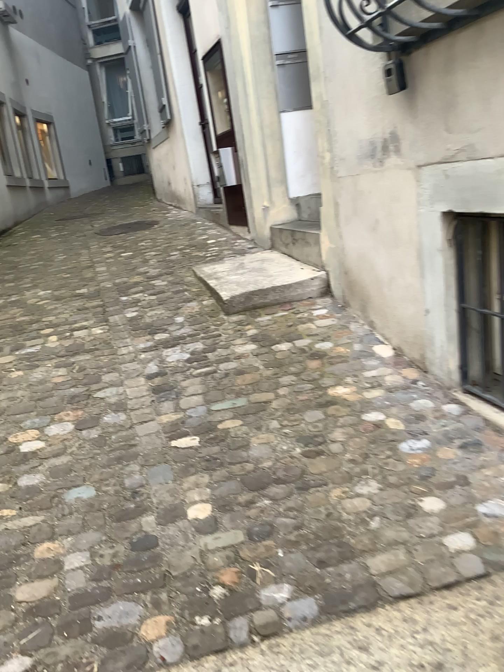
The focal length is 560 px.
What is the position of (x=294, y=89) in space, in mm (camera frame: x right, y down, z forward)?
(326, -1804, 4211)

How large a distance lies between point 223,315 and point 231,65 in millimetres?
2299

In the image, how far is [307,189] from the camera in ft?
14.5

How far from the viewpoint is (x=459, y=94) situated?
189 centimetres

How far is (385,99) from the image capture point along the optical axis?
2.35 metres

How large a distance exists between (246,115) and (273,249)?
1.05m

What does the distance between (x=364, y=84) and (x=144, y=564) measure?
7.04 feet

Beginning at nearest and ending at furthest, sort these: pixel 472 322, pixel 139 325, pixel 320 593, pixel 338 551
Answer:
pixel 320 593, pixel 338 551, pixel 472 322, pixel 139 325

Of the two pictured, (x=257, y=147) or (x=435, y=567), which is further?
(x=257, y=147)

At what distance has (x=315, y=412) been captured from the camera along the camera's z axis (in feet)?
7.45

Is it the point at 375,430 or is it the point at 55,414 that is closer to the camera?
the point at 375,430

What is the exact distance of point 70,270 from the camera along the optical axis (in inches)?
187

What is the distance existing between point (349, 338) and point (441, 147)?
1.07 metres

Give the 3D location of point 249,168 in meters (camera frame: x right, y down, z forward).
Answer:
(-0.01, -1.27, 4.42)

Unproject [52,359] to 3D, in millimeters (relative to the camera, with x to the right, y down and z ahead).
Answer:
(-1040, 163, 2932)

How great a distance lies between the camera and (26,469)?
207cm

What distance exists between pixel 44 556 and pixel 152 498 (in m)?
0.37

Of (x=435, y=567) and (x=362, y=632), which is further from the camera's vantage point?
(x=435, y=567)

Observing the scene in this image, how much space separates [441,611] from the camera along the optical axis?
138 centimetres

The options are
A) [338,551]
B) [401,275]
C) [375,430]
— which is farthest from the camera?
[401,275]

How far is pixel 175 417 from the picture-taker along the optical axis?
2324 millimetres

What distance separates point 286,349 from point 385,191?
2.89 ft

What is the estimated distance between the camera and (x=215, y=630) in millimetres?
1390
